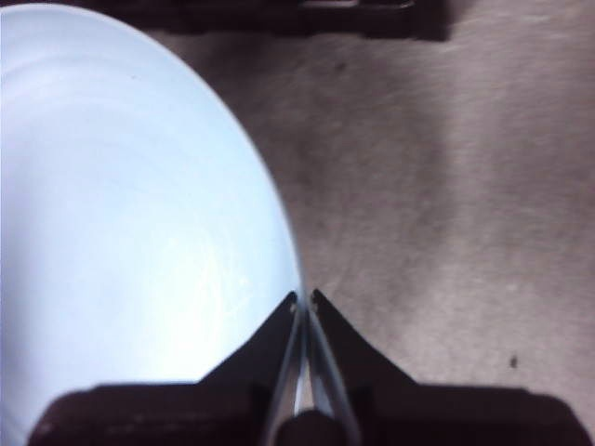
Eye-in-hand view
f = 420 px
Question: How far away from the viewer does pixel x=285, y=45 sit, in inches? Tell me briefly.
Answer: The distance from the camera to pixel x=285, y=45 is 9.3 in.

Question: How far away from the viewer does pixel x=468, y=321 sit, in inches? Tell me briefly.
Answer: The distance from the camera to pixel x=468, y=321 is 7.8 in.

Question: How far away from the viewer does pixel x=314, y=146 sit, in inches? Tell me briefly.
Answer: The distance from the camera to pixel x=314, y=146 is 9.0 in.

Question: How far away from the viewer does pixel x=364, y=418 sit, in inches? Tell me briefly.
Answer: The distance from the camera to pixel x=364, y=418 is 2.5 in.

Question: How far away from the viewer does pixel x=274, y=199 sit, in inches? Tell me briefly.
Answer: The distance from the camera to pixel x=274, y=199 is 5.9 in.

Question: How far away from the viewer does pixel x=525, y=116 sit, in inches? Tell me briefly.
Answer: The distance from the camera to pixel x=525, y=116 is 7.5 in.

